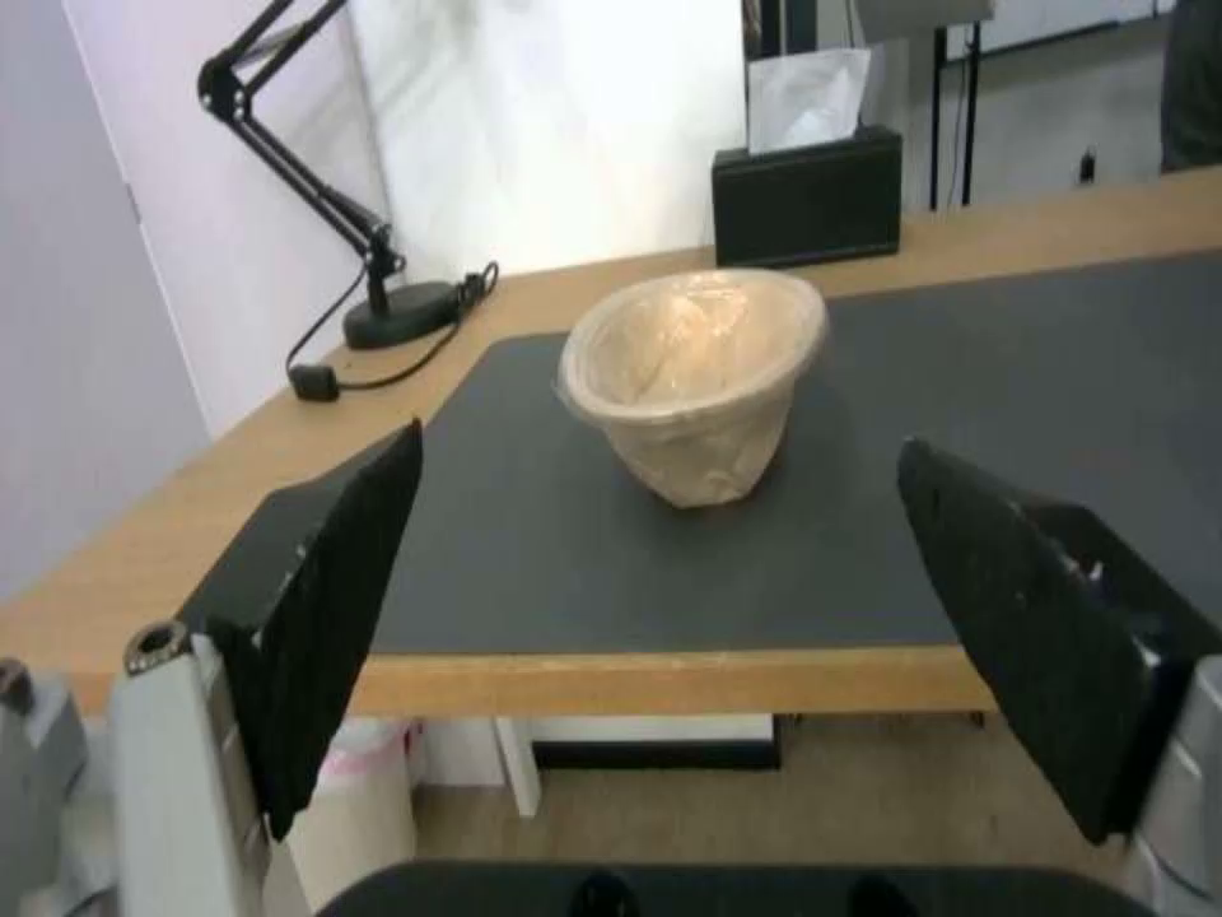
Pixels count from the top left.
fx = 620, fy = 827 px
Prompt: So how long's the black tissue box? I need it in mm.
Response: 195 millimetres.

